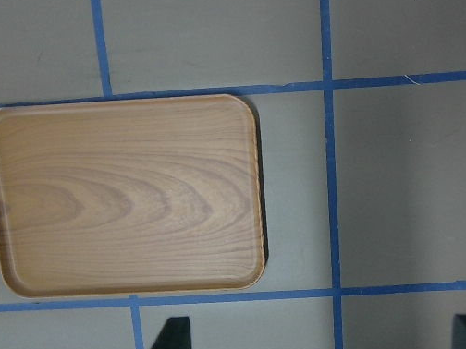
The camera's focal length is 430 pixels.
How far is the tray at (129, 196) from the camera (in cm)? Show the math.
Physical span ≈ 22.5 cm
Edges: (119, 101), (130, 292)
Apparent span = √((130 − 119)² + (292 − 101)²) = 191 px
Depth = focal length × physical span / apparent span = 430 × 22.5 / 191 = 50.7 cm
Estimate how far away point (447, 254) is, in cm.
49.7
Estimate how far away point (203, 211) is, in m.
0.494
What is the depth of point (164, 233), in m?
0.499
